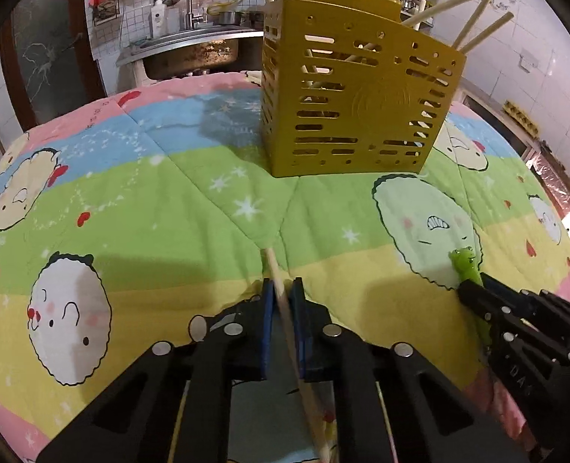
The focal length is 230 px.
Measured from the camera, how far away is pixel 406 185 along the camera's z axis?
183 millimetres

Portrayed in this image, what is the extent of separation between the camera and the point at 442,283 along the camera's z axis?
13.4 centimetres

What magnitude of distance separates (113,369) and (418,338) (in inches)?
7.09

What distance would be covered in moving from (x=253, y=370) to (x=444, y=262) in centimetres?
15.3

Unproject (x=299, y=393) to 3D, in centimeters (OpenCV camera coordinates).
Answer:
(0.7, 8.1, 9.5)

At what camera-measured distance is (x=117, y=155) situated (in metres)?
0.17

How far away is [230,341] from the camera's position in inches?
2.85

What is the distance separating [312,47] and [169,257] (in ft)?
0.49

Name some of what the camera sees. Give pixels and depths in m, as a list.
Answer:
- wooden chopstick [278, 278]: 0.125 m
- cartoon quilt [151, 178]: 0.161 m

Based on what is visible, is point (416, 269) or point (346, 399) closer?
point (346, 399)

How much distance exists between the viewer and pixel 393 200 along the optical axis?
0.556ft

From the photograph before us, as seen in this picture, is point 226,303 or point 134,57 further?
point 134,57

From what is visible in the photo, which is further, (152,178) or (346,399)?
(152,178)

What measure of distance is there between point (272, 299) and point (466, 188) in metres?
0.24

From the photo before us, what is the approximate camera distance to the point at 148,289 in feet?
0.39

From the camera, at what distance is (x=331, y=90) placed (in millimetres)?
125

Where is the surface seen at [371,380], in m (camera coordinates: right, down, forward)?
(0.025, 0.043, 0.054)

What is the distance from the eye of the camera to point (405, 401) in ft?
0.15
